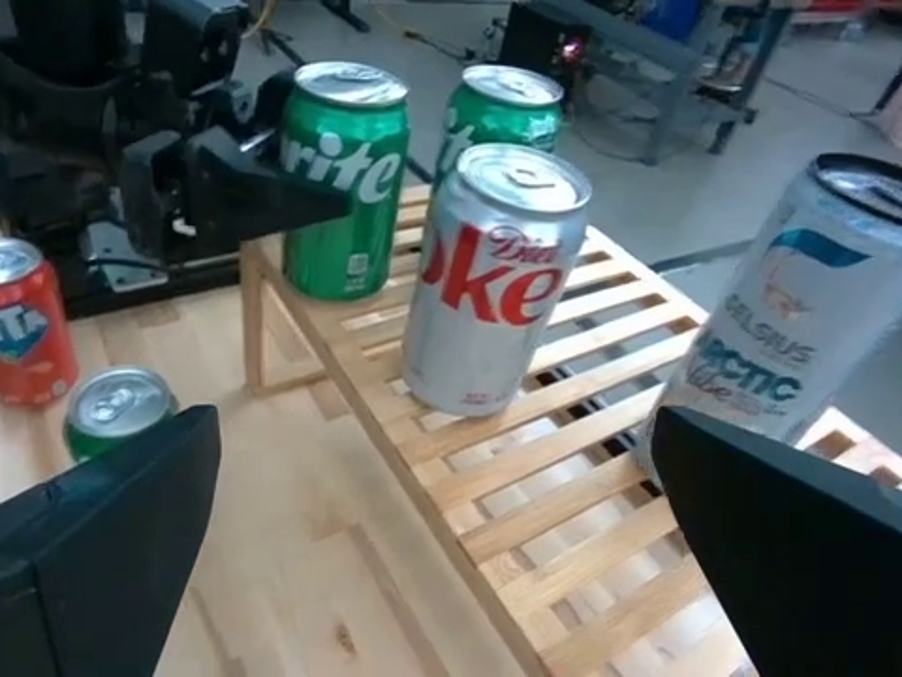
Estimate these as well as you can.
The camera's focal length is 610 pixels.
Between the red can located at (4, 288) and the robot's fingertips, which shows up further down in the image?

the robot's fingertips

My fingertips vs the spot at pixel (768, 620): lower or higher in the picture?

higher

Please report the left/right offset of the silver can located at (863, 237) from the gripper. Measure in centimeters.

14 centimeters right

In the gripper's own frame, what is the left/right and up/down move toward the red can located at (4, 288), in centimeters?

27 centimeters left, 6 centimeters down

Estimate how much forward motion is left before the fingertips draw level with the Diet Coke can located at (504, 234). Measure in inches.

about 5 inches

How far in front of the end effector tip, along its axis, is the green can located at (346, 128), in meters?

about 0.20 meters

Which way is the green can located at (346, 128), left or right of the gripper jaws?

left

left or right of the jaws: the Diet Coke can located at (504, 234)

right

